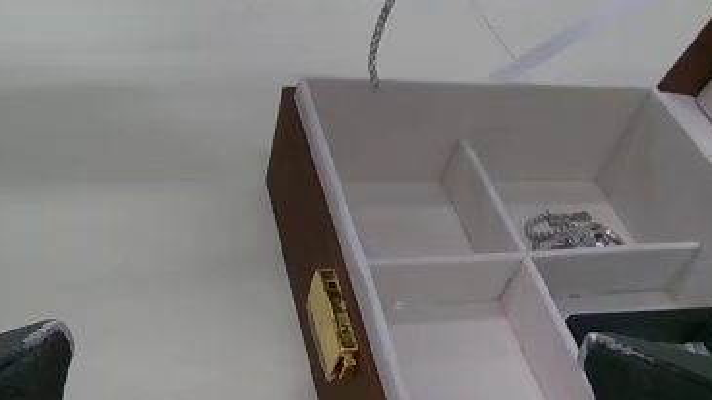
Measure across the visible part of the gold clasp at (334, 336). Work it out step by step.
Actual span ~ 3.5 cm
Opposite edges: (319, 271), (343, 375)
Apparent span = sqrt((343 - 319)**2 + (375 - 271)**2) = 107 px
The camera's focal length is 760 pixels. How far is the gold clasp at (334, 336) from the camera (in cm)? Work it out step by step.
Distance from the camera = focal length * actual span / apparent span = 760 * 3.5 / 107 = 24.9 cm
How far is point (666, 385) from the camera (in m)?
0.084
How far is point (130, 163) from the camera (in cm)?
33.3
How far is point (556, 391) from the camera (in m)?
0.267
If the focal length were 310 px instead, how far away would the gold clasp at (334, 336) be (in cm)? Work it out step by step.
Distance from the camera = focal length * actual span / apparent span = 310 * 3.5 / 107 = 10.1 cm
